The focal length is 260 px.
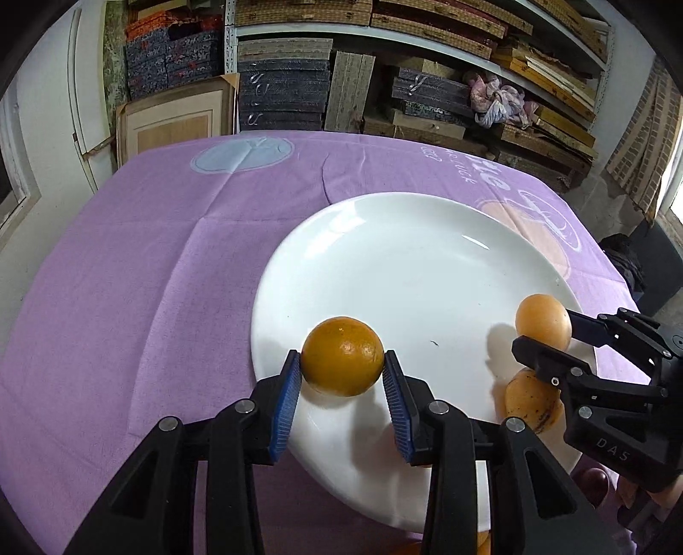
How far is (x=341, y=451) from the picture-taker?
0.106 meters

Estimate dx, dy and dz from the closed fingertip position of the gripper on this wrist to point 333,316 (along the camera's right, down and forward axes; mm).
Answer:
(-6, -18, 38)

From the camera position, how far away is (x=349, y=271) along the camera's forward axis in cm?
19.0

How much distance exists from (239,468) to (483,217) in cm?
26.1

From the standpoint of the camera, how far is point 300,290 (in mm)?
163

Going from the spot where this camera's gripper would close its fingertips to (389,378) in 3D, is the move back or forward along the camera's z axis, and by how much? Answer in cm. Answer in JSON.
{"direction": "back", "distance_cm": 3.0}

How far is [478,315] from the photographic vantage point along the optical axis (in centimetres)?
18.3

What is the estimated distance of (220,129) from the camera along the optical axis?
84.9cm

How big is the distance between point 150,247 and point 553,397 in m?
0.338

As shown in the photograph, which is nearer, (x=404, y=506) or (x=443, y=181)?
(x=404, y=506)

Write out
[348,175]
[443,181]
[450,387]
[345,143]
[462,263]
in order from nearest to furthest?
[450,387]
[462,263]
[348,175]
[443,181]
[345,143]

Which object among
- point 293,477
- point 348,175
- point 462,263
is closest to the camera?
point 293,477

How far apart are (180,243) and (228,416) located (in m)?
0.201

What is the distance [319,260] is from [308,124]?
1100 millimetres

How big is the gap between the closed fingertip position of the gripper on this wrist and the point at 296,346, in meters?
0.028

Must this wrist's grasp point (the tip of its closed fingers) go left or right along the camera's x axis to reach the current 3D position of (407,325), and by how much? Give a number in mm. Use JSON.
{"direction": "right", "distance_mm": 43}

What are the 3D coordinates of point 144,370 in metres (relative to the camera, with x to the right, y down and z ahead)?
(-0.133, 0.054, 0.134)

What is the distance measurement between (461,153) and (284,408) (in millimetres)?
555

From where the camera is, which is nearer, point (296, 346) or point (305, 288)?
point (296, 346)

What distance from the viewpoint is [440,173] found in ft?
1.167

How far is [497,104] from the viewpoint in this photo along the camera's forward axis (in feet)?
2.477

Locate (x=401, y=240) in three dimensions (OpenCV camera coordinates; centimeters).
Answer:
(5.1, -4.3, 21.7)

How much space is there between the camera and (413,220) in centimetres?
22.3

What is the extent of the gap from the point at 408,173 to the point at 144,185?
386 mm

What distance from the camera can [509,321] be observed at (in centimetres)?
18.3

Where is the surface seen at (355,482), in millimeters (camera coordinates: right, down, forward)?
(5, 81, 89)

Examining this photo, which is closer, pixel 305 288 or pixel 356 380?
pixel 356 380
